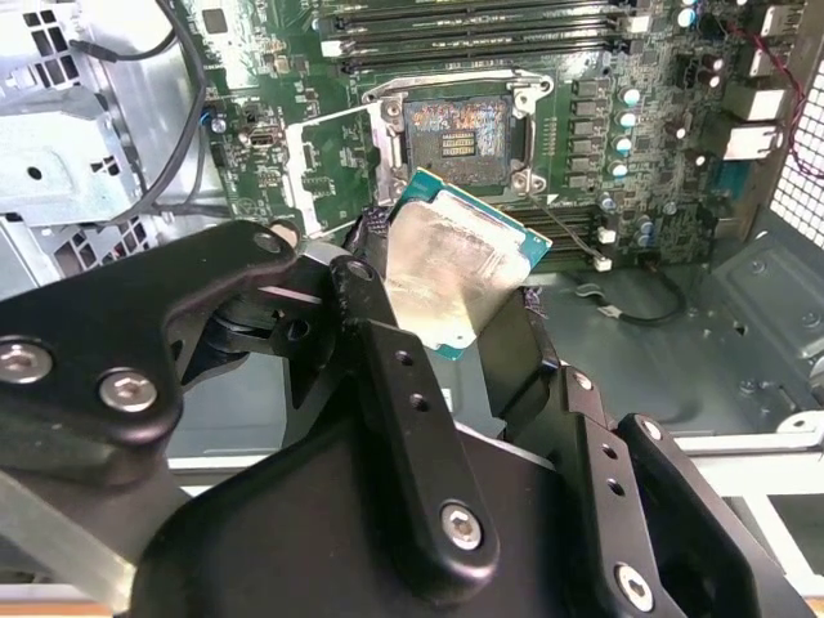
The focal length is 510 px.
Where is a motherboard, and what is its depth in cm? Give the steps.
Position in the image: (613, 122)
Endpoints: (210, 135), (782, 135)
Span in the image = 782 − 210 = 572 px
Physical span ≈ 30.4 cm
Depth = focal length × physical span / span in the image = 510 × 30.4 / 572 = 27.1 cm
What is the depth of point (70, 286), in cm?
7.0
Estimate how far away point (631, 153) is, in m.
0.292
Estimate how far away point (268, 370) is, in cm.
28.3
